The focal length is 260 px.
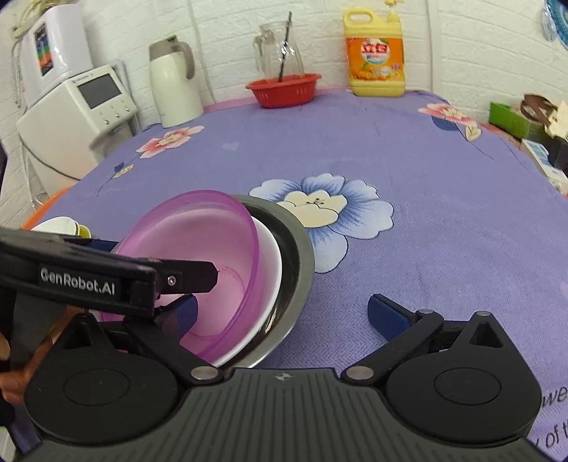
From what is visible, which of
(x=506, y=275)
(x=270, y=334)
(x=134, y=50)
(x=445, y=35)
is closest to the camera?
(x=270, y=334)

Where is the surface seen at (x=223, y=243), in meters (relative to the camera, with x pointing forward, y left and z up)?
(0.150, 0.035, -0.007)

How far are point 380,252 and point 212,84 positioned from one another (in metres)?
0.739

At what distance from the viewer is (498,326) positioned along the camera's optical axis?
65 mm

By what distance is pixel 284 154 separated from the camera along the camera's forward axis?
1.115 feet

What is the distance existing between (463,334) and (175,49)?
77.4 centimetres

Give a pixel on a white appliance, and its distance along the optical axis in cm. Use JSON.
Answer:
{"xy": [78, 117], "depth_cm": 52.4}

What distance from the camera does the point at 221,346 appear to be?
0.282ft

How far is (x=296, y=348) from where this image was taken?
0.138 meters

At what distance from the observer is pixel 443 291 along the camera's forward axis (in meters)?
0.146

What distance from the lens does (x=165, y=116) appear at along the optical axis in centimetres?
62.5

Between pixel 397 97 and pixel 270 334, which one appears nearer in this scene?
pixel 270 334

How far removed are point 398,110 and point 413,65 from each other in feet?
1.012

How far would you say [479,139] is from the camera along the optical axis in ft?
1.000

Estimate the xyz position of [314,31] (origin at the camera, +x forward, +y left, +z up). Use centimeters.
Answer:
(56.1, -7.9, 53.8)

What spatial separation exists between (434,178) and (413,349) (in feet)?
0.768

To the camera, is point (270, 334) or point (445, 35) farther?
point (445, 35)

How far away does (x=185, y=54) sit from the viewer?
51.8cm
